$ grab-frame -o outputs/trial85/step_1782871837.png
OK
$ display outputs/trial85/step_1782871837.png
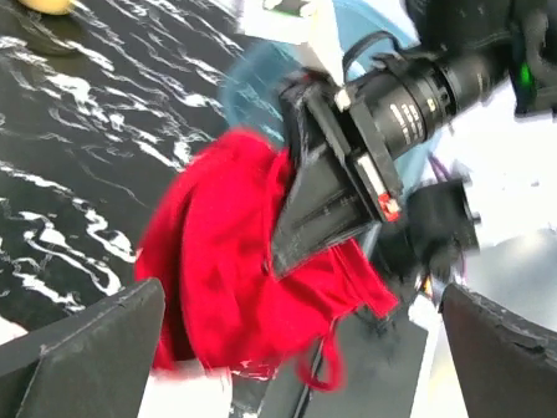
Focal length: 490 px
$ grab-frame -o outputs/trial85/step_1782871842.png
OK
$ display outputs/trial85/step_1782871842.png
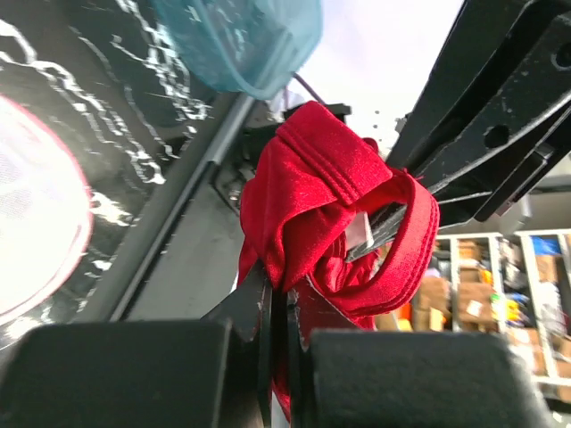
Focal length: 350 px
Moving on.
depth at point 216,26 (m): 0.467
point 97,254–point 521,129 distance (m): 0.307
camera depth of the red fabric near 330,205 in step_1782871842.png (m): 0.105
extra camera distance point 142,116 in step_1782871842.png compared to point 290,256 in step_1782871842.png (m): 0.245
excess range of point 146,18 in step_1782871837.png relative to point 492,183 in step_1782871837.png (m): 0.168
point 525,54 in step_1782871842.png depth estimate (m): 0.123
